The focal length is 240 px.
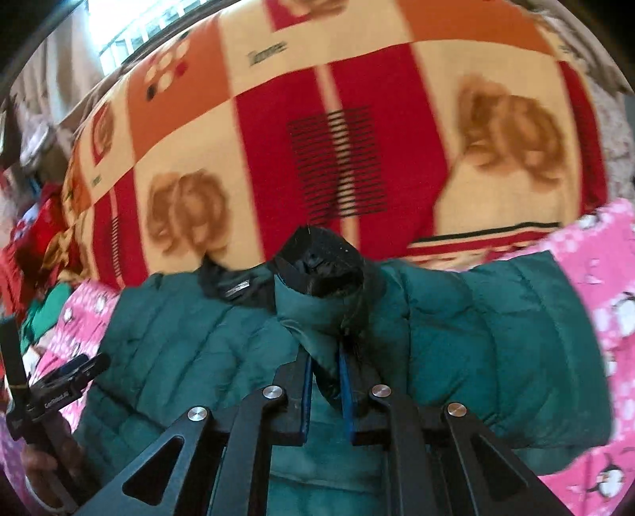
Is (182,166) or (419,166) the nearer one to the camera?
(419,166)

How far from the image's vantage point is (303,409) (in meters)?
0.069

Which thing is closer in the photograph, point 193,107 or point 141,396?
point 141,396

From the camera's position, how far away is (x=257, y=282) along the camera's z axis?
0.285 m

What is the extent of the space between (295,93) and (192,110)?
0.561 feet

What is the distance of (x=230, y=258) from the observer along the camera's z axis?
338 mm

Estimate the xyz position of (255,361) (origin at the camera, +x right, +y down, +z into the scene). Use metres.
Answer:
(-0.057, 0.071, 0.205)

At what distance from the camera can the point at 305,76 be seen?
0.233m

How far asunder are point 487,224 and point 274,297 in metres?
0.274

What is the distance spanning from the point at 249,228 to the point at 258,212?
2.7 cm

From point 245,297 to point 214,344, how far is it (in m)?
0.076

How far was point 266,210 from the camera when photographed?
306mm

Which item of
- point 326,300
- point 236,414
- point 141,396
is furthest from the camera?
point 141,396

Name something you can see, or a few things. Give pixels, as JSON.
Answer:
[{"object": "green puffer jacket", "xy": [457, 341]}]

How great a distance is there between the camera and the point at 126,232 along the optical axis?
393 mm

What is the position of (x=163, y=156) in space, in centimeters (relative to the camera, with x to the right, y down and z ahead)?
(-26.4, -21.1, 31.4)

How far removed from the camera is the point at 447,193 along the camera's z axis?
25.1 cm

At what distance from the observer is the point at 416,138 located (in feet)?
0.783
